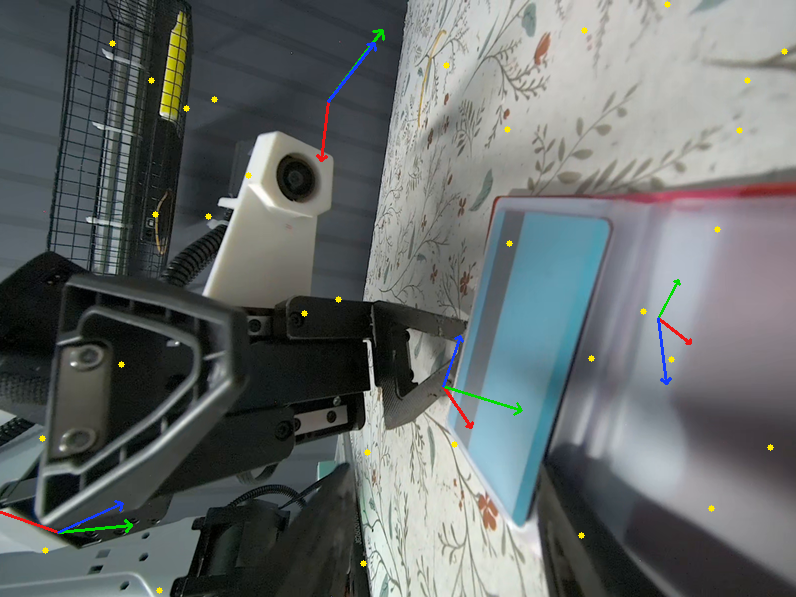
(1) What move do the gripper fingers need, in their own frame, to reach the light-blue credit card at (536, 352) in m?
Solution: 0.028 meters right; 0.027 meters up; 0.020 meters forward.
